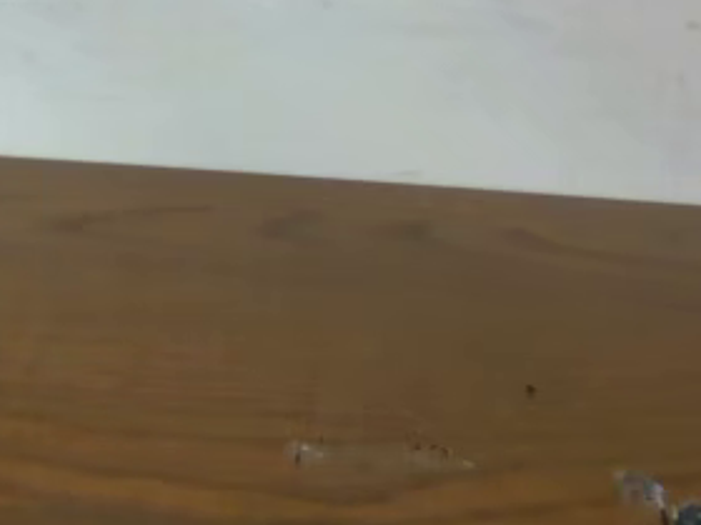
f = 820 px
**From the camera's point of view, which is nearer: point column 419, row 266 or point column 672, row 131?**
point column 419, row 266

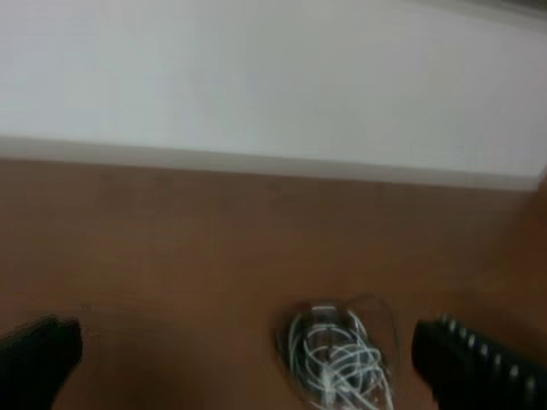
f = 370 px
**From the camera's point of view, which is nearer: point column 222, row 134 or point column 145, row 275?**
point column 145, row 275

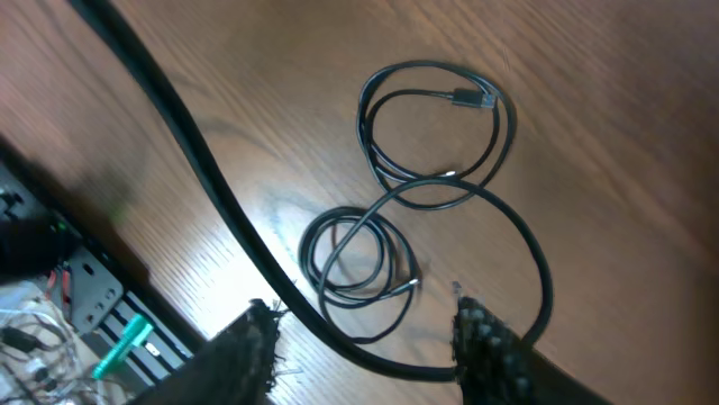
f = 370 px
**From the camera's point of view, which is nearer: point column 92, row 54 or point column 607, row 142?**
point column 607, row 142

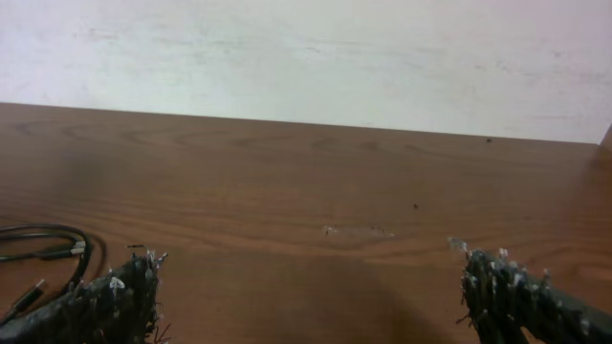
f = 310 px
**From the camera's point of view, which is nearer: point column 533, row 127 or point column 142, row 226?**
point column 142, row 226

